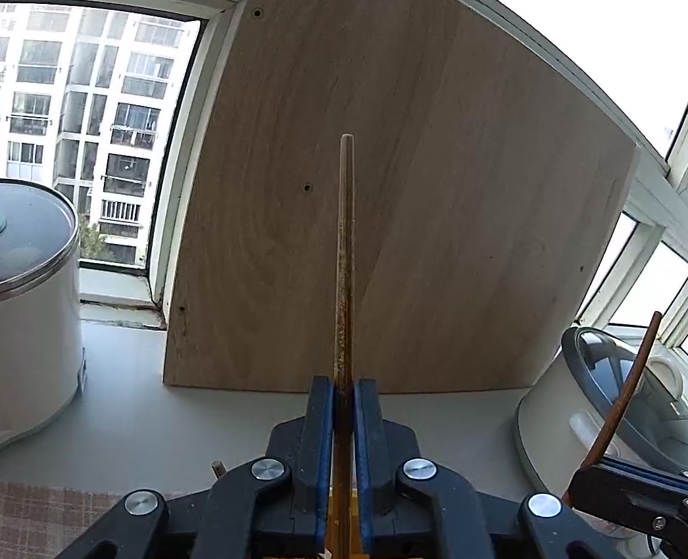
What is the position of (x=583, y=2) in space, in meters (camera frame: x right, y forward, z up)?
(0.357, 0.417, 0.414)

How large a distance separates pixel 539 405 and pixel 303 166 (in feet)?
1.181

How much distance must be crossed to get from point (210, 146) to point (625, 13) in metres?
0.691

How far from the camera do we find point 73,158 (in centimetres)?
33.9

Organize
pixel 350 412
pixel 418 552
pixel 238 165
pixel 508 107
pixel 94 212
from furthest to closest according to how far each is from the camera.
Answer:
pixel 94 212 → pixel 508 107 → pixel 238 165 → pixel 350 412 → pixel 418 552

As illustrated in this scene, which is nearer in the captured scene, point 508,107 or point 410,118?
point 410,118

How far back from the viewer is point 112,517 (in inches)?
2.30

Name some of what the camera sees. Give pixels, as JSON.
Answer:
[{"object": "slim wooden chopstick", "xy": [342, 278]}]

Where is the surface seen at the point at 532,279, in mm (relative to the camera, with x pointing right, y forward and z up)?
(236, 469, 0)

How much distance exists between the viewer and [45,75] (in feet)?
0.912

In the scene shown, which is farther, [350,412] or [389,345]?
[389,345]

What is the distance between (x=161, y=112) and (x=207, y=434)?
1.019 feet

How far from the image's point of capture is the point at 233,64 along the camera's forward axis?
10.03 inches

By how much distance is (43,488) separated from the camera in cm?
20.5

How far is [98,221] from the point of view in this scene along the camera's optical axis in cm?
38.7

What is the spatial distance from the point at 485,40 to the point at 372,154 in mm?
159

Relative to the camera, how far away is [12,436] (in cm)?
21.0

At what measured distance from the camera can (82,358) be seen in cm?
29.5
